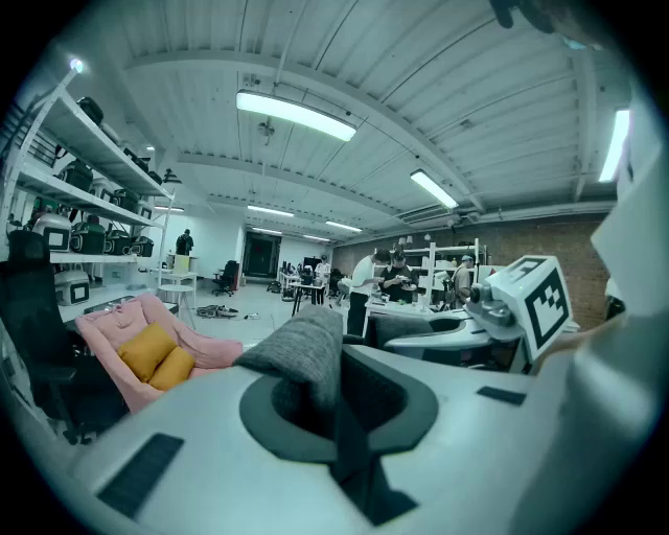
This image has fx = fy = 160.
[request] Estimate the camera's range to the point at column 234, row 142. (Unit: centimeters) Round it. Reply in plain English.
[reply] Looking through the camera, the point at column 234, row 142 is about 191 centimeters away.
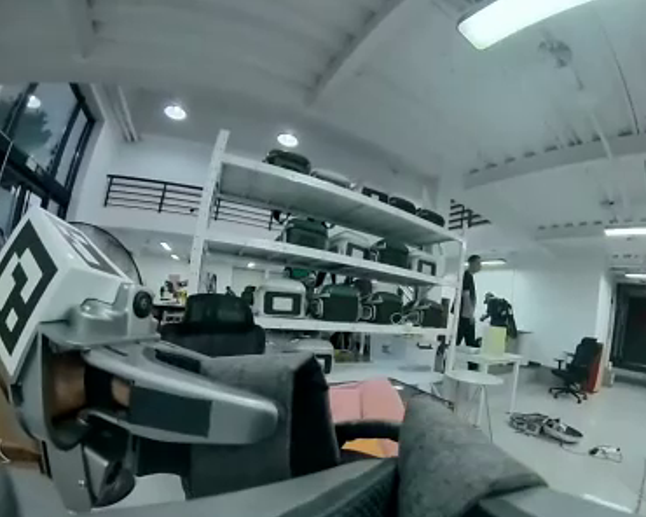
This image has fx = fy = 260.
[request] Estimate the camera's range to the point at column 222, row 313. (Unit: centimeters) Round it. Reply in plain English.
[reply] Looking through the camera, the point at column 222, row 313 is about 130 centimeters away.
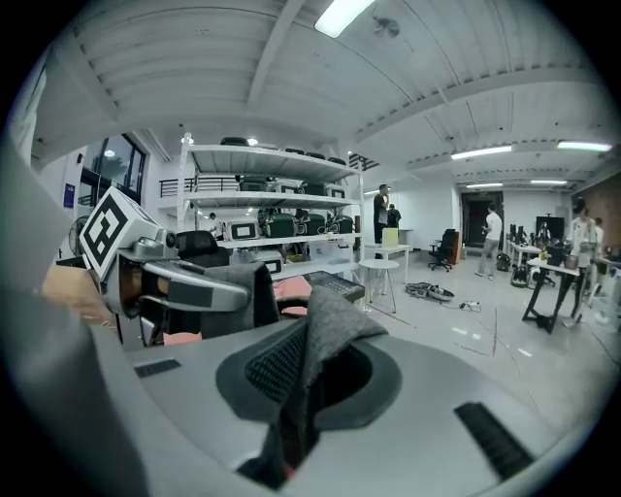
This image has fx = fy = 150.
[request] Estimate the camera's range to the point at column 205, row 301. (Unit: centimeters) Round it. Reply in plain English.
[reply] Looking through the camera, the point at column 205, row 301 is about 11 centimeters away.
